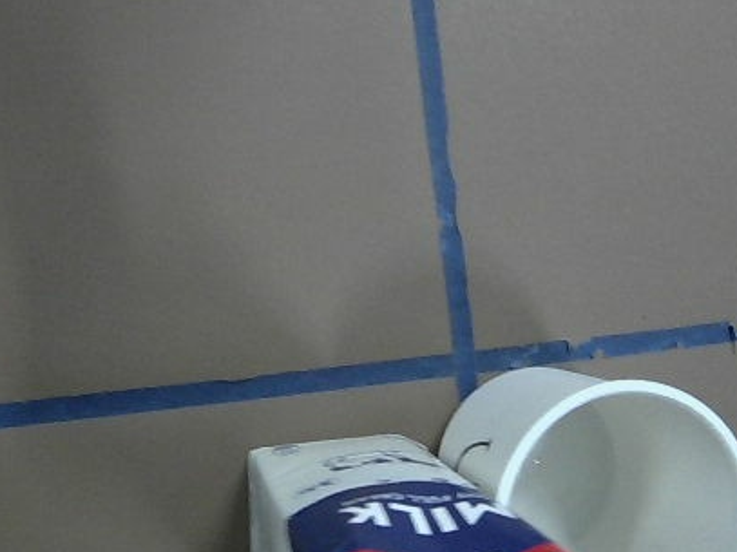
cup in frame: true
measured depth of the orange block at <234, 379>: no orange block in this image
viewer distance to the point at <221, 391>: 35.9 centimetres
